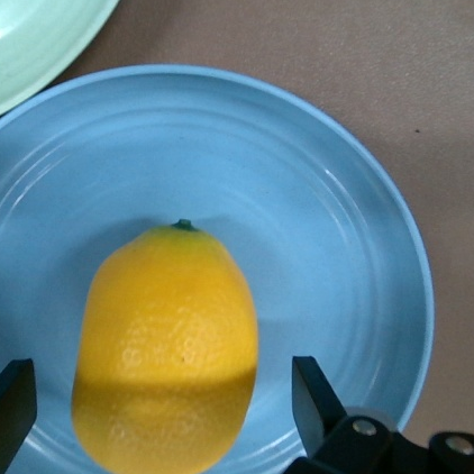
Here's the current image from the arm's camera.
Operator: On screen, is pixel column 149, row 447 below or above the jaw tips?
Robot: below
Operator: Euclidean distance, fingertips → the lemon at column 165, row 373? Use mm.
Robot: approx. 45 mm
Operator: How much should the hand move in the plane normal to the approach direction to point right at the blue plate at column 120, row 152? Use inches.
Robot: left by 0.6 in; up by 3.1 in
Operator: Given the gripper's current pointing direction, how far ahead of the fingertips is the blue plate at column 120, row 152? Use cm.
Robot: approx. 0.8 cm
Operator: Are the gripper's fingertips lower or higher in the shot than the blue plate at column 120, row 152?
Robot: lower
